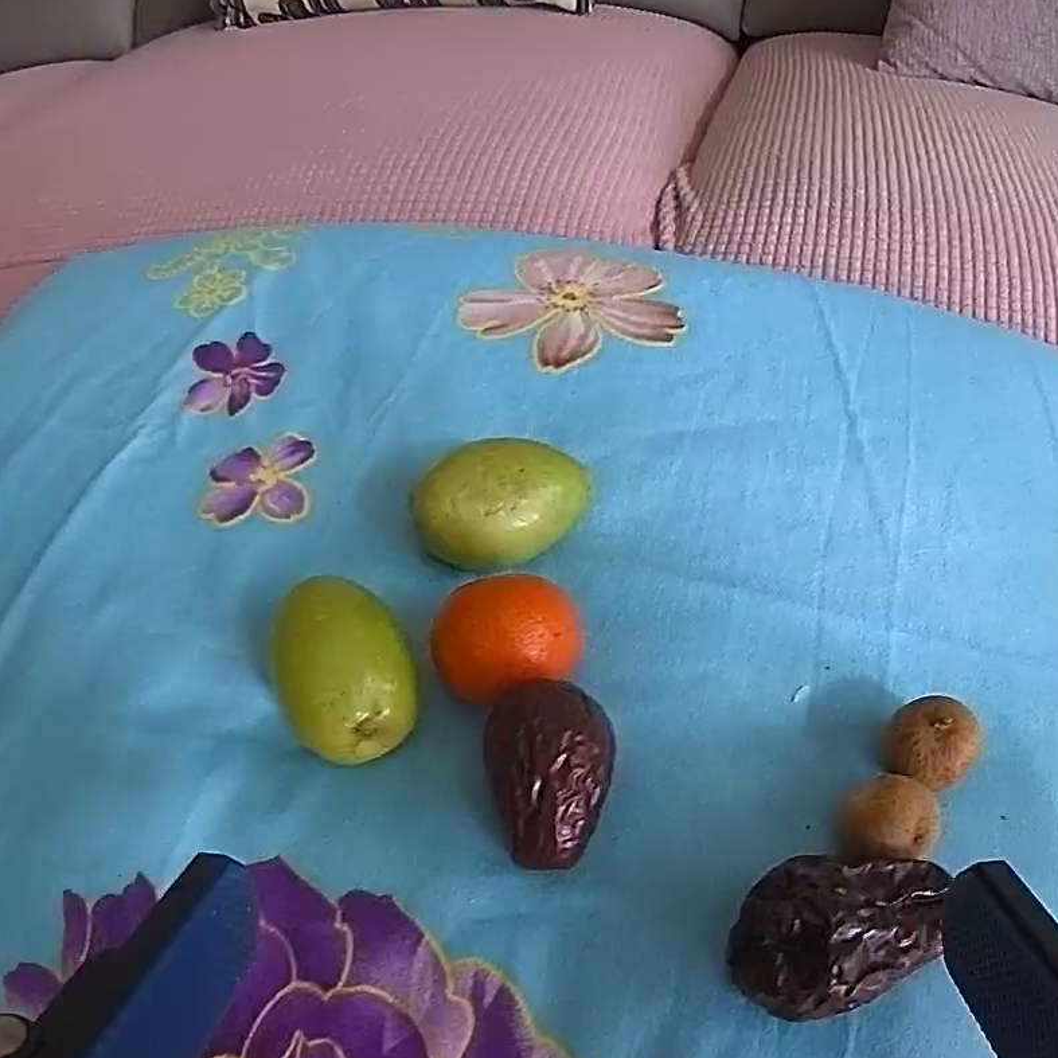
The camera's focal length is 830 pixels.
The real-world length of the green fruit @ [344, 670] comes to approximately five centimetres.
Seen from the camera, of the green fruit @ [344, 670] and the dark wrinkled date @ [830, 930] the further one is the green fruit.
